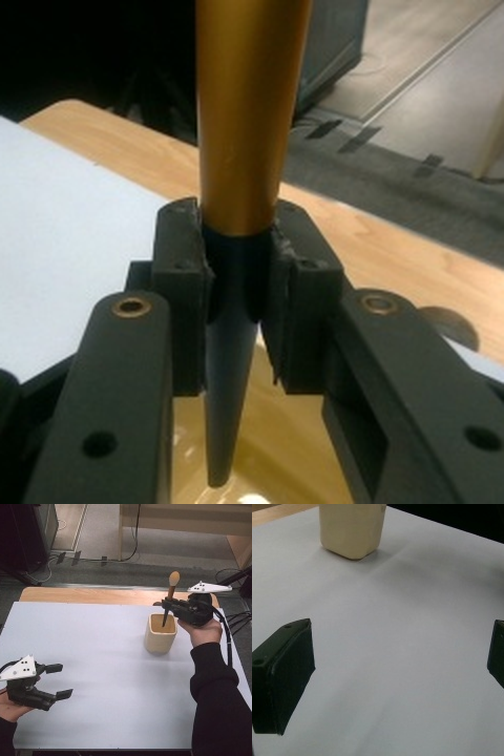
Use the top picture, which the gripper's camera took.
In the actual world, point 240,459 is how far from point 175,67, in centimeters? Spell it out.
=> One hundred forty-two centimetres.
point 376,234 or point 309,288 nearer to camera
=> Point 309,288.
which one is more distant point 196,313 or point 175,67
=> Point 175,67.
